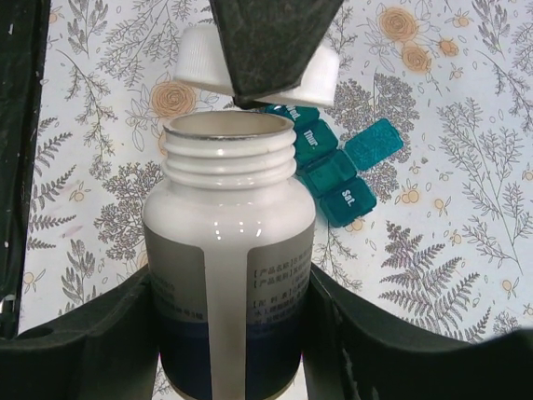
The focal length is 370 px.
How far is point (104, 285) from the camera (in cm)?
28.3
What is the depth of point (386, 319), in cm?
8.5
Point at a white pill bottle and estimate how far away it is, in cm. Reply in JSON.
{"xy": [229, 218], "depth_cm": 8.9}
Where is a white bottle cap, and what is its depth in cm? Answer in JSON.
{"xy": [202, 69], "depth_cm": 7.5}
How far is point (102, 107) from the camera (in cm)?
31.5
